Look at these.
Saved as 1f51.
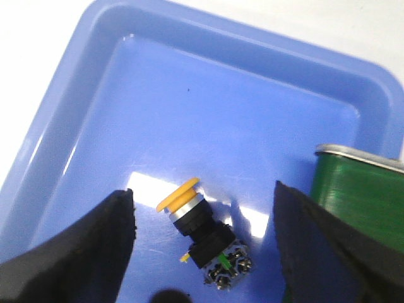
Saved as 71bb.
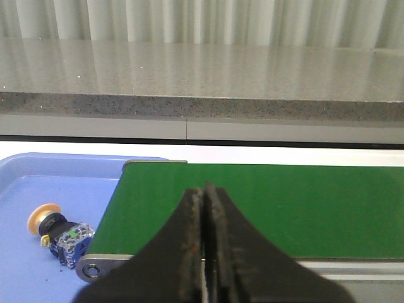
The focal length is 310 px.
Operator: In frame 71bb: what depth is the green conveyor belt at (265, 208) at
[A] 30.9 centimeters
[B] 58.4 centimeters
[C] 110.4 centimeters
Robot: [A]
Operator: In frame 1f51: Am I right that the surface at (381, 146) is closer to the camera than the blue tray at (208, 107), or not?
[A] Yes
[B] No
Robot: [A]
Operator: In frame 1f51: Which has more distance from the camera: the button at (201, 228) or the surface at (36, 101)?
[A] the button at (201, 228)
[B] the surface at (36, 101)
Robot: [B]
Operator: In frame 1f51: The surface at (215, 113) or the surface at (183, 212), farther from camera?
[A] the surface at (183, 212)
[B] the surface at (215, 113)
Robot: [B]
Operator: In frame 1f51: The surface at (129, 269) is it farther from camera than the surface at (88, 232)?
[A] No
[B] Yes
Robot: [B]
